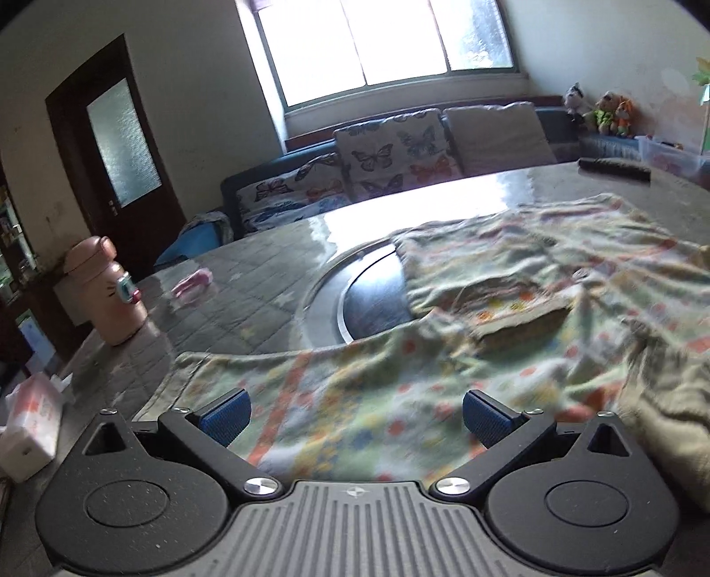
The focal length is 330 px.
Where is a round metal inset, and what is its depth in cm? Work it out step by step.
Position in the image: (355, 297)
Edge pixels: (342, 309), (404, 285)
Size in pixels = √((404 − 342)² + (309 − 285)²) = 66 px
Real size ≈ 6.3 cm
Distance = focal length × real size ÷ size in pixels = 330 × 6.3 ÷ 66 = 31.5 cm
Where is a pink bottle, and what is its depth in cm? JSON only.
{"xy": [113, 292], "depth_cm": 35.2}
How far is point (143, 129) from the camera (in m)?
1.536
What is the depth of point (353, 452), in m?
0.164
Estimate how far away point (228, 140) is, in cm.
168.2
